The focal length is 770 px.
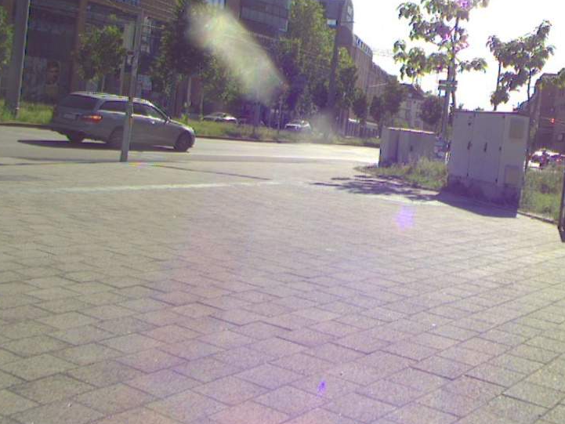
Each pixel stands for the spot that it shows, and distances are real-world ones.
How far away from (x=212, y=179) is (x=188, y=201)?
4.23 metres

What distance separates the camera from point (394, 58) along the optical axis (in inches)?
937

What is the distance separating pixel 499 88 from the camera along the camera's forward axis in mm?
30930

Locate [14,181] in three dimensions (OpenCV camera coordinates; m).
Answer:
(-4.04, -0.49, 12.75)

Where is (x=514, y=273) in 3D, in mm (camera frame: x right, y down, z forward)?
(2440, 624, 7933)

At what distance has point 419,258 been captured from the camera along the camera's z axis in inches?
329

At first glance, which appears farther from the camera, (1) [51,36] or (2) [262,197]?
(1) [51,36]

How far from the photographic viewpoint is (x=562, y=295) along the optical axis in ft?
22.7

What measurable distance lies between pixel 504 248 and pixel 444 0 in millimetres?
14296

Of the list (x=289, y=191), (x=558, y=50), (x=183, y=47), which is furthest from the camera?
(x=183, y=47)

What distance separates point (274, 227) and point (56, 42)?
7371cm

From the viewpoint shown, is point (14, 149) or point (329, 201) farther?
point (14, 149)

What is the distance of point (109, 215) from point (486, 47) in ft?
83.9

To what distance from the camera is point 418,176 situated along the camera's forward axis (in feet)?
73.1

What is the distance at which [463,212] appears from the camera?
1376 cm

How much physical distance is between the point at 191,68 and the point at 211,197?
24819 mm

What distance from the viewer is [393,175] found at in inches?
870

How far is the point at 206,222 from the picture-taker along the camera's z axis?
387 inches

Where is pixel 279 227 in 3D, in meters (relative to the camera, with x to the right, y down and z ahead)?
(-0.01, 0.18, 9.87)

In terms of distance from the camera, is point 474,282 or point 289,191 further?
point 289,191

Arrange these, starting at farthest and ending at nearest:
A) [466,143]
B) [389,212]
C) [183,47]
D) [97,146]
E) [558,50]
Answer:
[183,47]
[558,50]
[97,146]
[466,143]
[389,212]

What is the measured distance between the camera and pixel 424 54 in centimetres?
2401

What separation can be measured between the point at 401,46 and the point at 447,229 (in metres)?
13.8
